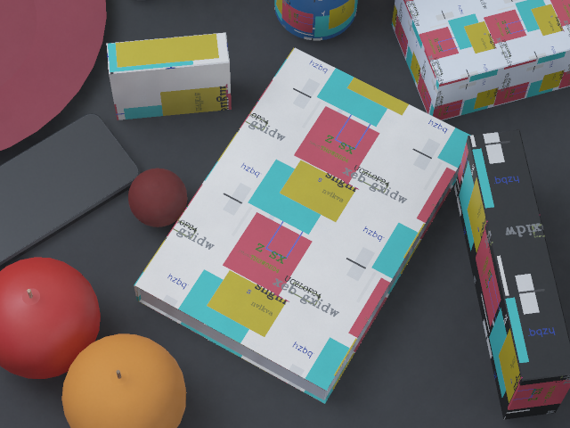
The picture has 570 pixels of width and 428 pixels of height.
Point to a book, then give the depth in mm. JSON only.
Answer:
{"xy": [305, 224], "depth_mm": 1050}

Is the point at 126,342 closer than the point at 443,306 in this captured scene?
Yes

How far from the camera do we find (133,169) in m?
1.091

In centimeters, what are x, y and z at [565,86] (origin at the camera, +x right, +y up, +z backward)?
(21.7, 9.8, -113.4)

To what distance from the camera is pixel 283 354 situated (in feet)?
3.306

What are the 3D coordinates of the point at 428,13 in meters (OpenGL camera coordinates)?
(0.107, 0.149, -1.093)

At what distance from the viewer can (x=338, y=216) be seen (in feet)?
3.457

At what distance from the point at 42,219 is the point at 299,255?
192mm

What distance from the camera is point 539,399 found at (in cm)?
98.9

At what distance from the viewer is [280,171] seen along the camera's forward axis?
42.06 inches

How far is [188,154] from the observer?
1107 mm

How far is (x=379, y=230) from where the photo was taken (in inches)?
41.31

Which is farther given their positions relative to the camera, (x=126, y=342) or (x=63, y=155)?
(x=63, y=155)

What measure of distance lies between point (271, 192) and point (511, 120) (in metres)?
0.201

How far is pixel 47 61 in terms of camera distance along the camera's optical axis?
3.704ft

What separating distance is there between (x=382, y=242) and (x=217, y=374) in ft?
0.489

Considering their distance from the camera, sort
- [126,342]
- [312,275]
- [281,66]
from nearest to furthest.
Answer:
[126,342] < [312,275] < [281,66]

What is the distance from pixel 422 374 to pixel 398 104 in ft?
0.668
